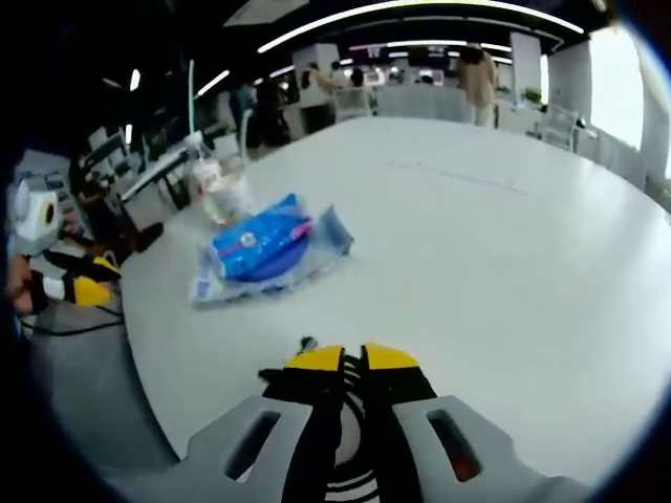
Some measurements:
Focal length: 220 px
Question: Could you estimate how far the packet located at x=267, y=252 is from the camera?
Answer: 256 millimeters

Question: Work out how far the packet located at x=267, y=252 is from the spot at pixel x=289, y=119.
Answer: 4048 millimeters

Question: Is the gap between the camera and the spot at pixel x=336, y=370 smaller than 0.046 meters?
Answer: no

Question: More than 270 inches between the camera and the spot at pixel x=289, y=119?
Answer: no

